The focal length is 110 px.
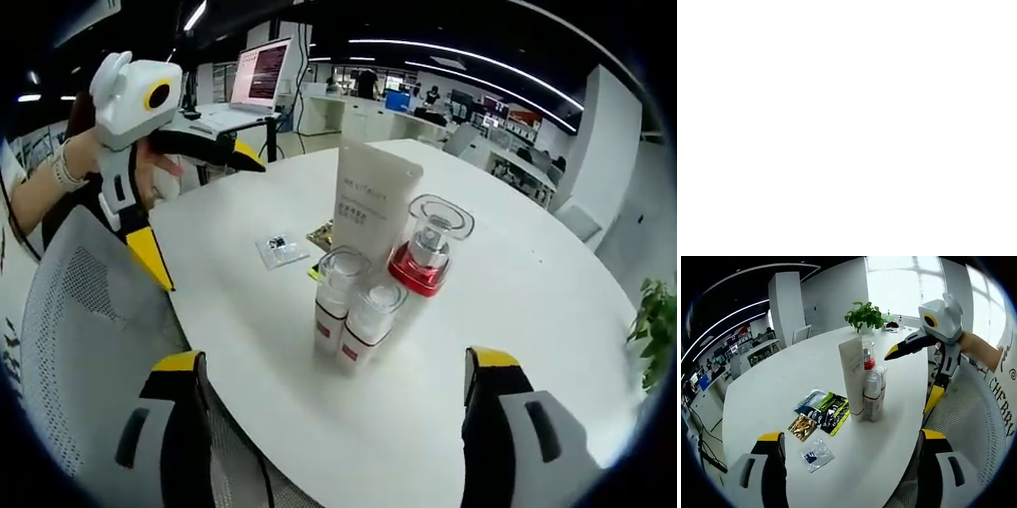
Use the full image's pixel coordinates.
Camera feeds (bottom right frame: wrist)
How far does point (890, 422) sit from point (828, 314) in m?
3.217

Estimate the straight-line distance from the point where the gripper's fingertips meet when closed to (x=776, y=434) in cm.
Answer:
8.2

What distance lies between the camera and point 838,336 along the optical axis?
1021mm

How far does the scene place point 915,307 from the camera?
1629 millimetres

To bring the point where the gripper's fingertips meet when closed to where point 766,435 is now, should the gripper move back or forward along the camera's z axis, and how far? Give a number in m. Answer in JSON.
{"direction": "back", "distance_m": 0.052}

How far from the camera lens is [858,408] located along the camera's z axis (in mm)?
229

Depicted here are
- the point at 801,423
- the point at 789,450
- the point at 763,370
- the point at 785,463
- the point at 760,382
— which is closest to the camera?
the point at 785,463

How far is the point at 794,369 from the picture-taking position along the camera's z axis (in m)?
0.522

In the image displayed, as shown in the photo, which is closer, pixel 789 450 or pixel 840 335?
pixel 789 450

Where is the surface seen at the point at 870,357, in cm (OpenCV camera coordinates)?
(3.8, -4.8, 21.6)

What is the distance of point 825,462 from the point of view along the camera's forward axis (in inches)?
6.90

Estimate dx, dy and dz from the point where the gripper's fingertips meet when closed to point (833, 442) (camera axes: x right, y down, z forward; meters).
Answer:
(-0.038, 0.083, 0.091)

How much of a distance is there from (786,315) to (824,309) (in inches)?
43.84

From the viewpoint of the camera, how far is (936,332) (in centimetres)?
13.8

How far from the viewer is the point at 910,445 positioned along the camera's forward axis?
186 mm

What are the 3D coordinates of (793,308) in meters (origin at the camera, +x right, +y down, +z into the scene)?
(-1.483, -1.859, 2.101)

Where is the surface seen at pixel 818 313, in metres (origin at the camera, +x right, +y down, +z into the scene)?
(-1.001, -2.058, 2.773)

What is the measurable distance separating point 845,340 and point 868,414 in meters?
0.744

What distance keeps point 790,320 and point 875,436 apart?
3008 millimetres

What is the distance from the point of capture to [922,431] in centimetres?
9.1

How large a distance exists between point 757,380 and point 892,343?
3.063 ft

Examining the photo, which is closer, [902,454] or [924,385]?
[902,454]

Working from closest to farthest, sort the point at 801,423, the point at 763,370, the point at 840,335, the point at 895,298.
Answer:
the point at 801,423 < the point at 763,370 < the point at 840,335 < the point at 895,298

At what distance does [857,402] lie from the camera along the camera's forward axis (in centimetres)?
21.7

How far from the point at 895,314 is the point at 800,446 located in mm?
2512

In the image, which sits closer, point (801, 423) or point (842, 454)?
point (842, 454)

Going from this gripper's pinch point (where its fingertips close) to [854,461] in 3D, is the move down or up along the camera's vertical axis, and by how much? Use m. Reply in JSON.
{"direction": "down", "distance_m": 0.107}
